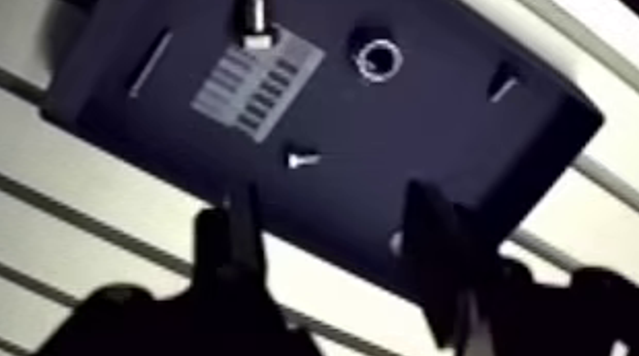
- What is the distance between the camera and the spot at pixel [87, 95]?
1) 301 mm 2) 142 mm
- 1
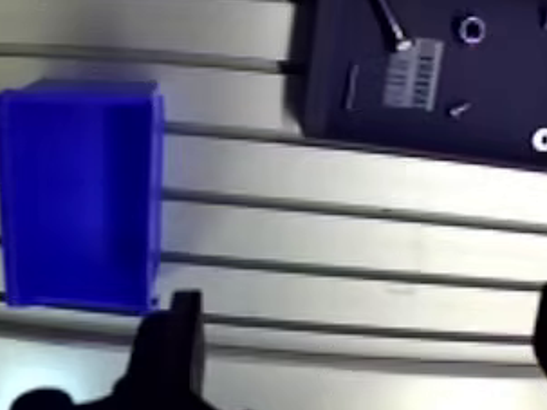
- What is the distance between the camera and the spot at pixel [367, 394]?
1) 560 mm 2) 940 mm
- 1
